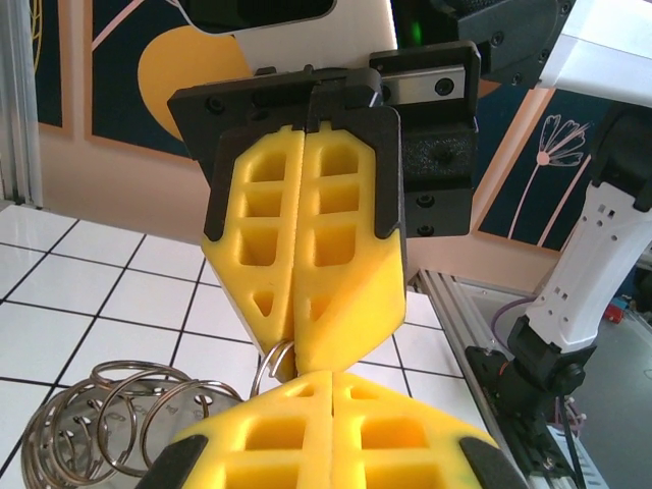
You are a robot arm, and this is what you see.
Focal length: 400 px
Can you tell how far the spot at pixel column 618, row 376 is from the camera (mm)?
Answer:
706 millimetres
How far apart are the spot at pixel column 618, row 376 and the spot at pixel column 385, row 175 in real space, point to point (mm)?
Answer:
827 millimetres
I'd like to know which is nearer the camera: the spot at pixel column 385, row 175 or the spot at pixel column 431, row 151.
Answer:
The spot at pixel column 385, row 175
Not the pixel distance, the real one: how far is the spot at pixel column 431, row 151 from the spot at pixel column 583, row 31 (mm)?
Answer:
157 millimetres
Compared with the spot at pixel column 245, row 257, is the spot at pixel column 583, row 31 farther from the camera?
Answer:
Yes
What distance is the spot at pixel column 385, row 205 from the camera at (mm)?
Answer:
97 millimetres
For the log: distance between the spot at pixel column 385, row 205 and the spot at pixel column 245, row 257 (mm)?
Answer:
38 millimetres
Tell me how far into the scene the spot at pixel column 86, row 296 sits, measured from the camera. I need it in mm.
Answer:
499 millimetres
